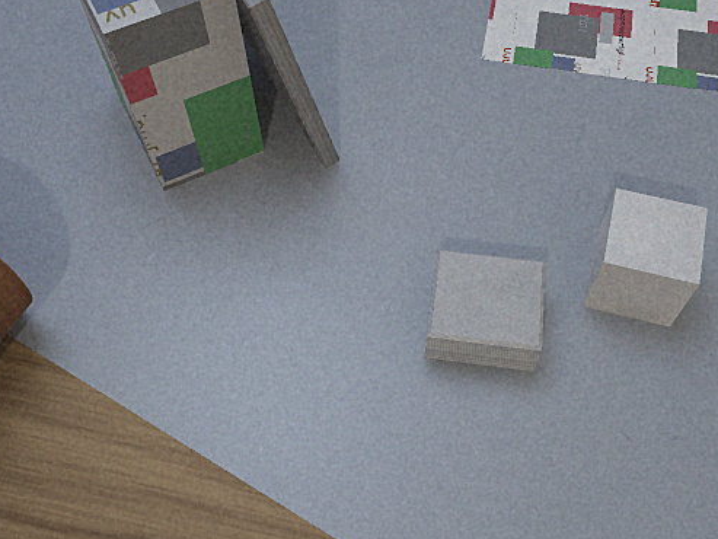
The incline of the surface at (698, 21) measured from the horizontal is 0 deg.
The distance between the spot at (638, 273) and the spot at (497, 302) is 0.042 m.
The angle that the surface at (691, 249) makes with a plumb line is 90 deg.
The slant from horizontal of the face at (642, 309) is 90 deg.
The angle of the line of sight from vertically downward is 30 deg.
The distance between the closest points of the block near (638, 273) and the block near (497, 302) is 0.015 m.
